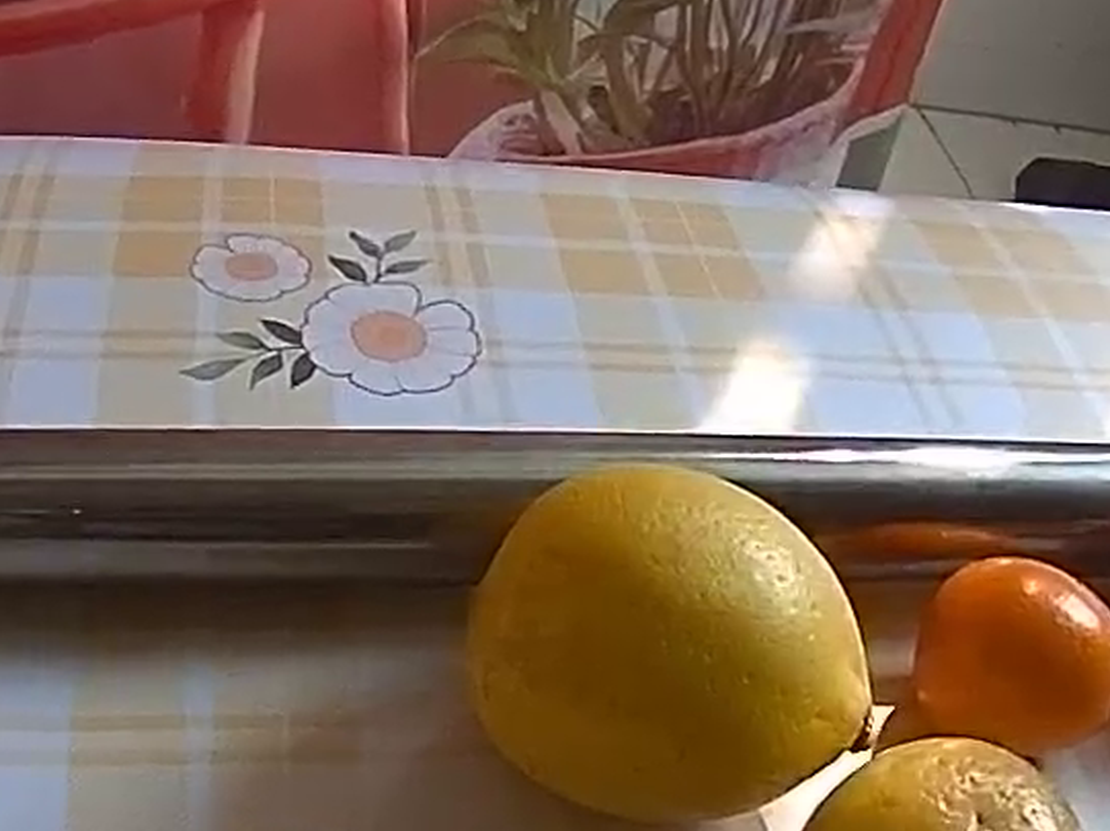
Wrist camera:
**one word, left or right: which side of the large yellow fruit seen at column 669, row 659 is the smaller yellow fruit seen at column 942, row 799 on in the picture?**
right

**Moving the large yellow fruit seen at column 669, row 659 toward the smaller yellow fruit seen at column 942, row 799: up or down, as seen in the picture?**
down

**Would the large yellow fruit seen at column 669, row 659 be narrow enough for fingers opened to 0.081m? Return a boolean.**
True

